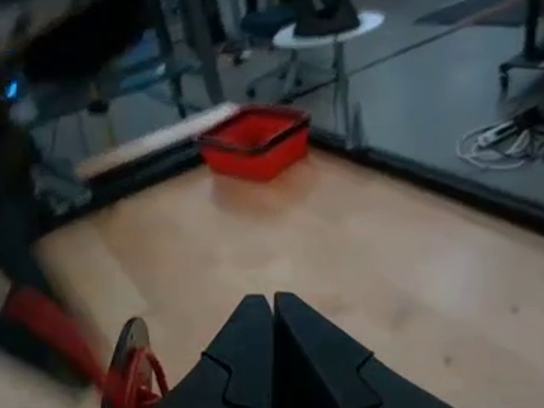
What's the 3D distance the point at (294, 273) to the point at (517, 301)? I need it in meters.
About 0.175 m, straight-line.
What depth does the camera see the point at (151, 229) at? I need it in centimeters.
55.0 cm or so.
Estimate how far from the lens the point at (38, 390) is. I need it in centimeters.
That's 36.2 cm.
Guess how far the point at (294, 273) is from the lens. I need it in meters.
0.443 m from the camera.
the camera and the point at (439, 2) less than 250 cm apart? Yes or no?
No
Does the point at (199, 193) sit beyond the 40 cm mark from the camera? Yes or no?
Yes
